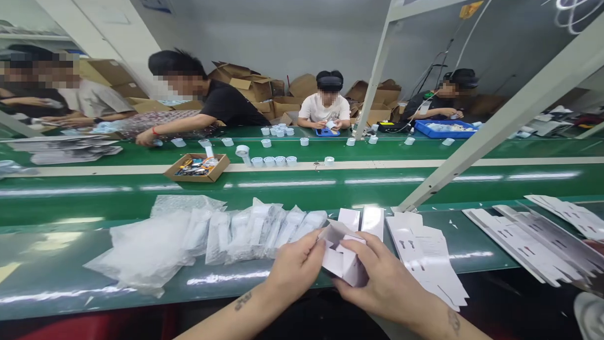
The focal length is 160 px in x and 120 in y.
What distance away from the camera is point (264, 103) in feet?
9.621

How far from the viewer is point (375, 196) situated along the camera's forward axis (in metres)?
0.703

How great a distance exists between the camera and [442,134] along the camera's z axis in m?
1.041

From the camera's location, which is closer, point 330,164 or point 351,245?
point 351,245

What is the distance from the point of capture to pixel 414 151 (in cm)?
114.3

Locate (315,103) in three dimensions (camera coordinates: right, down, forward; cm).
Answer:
(11.6, -72.6, 127.7)

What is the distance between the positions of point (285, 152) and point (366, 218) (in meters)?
0.773

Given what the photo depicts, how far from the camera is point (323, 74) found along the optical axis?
102.2 centimetres

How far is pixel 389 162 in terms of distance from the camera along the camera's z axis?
2.891 feet

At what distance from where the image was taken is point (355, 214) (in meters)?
0.547

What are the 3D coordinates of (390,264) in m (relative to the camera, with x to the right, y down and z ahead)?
(0.121, 0.172, 0.204)

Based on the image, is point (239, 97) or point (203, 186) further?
point (239, 97)

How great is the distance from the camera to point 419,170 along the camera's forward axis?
0.848 meters

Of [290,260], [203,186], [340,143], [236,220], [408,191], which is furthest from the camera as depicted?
[340,143]

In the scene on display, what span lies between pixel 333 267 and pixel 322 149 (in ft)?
3.154

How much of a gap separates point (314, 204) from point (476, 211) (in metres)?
0.713

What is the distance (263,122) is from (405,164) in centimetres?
119.6

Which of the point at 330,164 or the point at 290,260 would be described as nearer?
the point at 290,260

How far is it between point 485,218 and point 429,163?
0.468 meters

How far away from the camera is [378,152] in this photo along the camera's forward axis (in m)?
1.141

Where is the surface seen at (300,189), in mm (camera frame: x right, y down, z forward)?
(-4, 120, 749)

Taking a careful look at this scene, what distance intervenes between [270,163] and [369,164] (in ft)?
1.853

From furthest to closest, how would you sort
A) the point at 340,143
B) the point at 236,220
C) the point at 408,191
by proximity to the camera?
the point at 340,143 > the point at 408,191 > the point at 236,220
